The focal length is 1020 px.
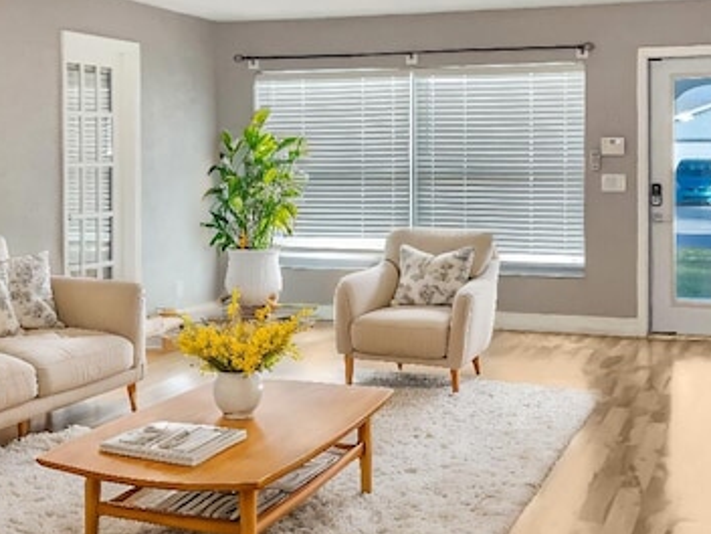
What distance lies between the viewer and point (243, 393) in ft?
12.2

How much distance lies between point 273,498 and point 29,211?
3599mm

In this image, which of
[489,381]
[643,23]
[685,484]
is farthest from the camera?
[643,23]

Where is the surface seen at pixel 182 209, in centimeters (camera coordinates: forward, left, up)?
(808, 136, 45)

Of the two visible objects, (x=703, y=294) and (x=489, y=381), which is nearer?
(x=489, y=381)

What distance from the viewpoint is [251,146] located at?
26.0ft

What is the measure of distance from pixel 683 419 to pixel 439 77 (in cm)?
386

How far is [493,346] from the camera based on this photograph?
23.1 feet

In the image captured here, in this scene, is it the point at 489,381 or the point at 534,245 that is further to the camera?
the point at 534,245

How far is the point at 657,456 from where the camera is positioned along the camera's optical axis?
4391 mm

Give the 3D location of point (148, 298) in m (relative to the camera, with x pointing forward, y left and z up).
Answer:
(7.67, 1.54, -0.23)

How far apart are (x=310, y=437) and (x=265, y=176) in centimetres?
468

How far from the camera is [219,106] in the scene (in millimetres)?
8573

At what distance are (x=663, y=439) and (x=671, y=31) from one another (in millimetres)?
3662

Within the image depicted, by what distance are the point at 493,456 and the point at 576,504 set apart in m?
0.62

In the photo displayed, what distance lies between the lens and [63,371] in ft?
15.5

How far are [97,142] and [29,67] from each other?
92 cm

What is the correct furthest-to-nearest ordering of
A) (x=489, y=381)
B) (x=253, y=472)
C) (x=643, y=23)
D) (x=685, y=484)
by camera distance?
(x=643, y=23)
(x=489, y=381)
(x=685, y=484)
(x=253, y=472)

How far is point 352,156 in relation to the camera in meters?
8.37

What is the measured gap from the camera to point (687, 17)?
716 cm

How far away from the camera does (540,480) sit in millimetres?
4057

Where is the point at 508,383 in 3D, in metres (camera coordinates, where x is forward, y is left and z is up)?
(5.84, -0.88, -0.67)

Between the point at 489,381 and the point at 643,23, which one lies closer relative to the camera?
the point at 489,381
